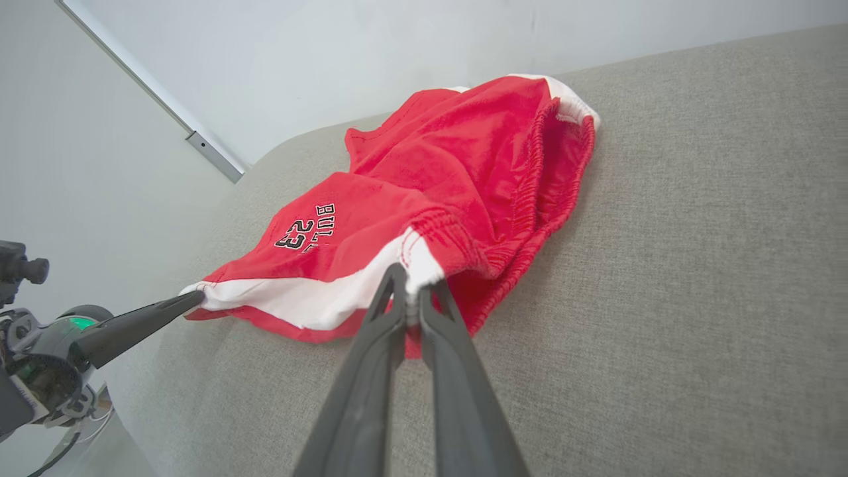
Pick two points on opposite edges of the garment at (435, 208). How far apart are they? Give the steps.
Real span ≈ 25.8 cm
Edges: (300, 339), (563, 85)
Span in the image = √((563 - 300)² + (339 - 85)²) = 366 px
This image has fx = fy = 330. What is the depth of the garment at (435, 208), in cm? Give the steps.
Depth = focal length × real span / span in the image = 330 × 25.8 / 366 = 23.3 cm
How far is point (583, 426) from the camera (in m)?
0.13
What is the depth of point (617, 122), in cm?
22.0
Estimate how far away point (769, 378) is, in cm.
10.8
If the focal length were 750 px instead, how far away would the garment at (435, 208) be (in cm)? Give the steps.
Depth = focal length × real span / span in the image = 750 × 25.8 / 366 = 52.9 cm
